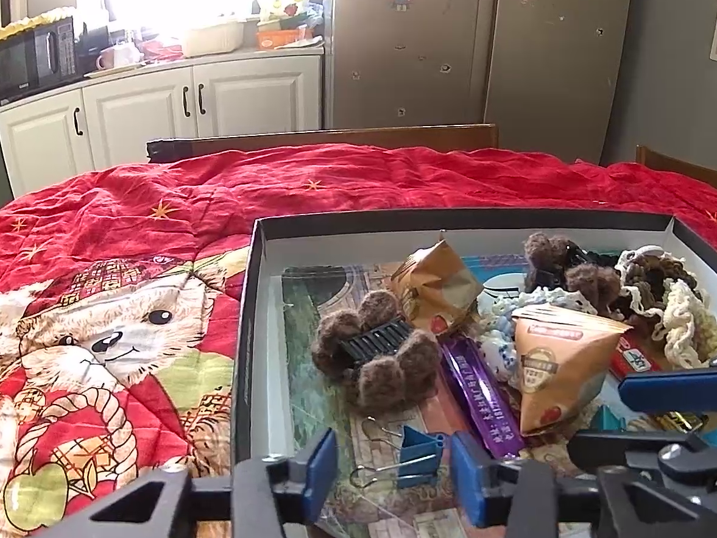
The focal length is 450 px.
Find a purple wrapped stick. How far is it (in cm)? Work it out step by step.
Pixel: (479, 396)
Opposite edges: (461, 407), (498, 387)
Size in pixels = sqrt((498 - 461)^2 + (407 - 387)^2) = 42 px
Real size ≈ 1.8 cm
Distance from the camera = focal length * real size / size in pixels = 450 * 1.8 / 42 = 19.3 cm
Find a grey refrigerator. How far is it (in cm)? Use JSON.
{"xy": [482, 34], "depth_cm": 106.4}
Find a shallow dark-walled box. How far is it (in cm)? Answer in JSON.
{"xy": [248, 308], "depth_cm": 19.6}
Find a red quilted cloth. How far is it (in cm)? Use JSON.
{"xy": [117, 217], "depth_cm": 31.9}
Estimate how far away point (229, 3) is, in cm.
142.8
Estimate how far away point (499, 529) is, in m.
0.151
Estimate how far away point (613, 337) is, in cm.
15.6
